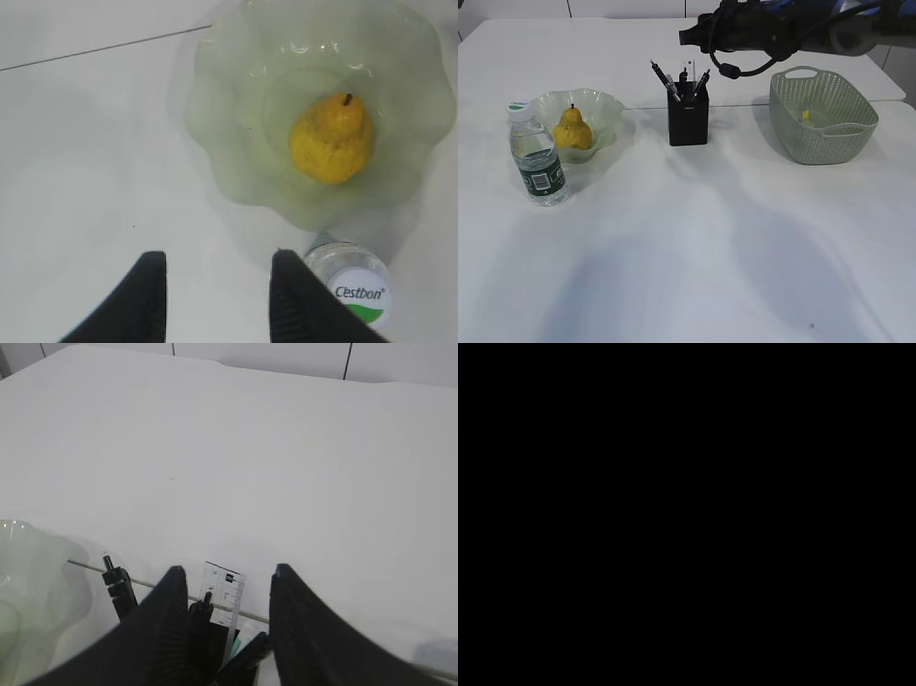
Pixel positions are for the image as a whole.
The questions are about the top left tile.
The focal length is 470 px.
1. What's the depth of the bottle cap at (359,293) in this frame? Report lengths in m.
0.238 metres
2. Hey, how wide's the pear at (332,139)? Report lengths in m.
0.071 metres
3. From where this photo was taken, how far away is the plate at (227,120)? Report lengths in m.
0.434 metres
4. how far between the pear at (332,139) and the bottle cap at (359,293)
Report lengths in m.
0.153 metres
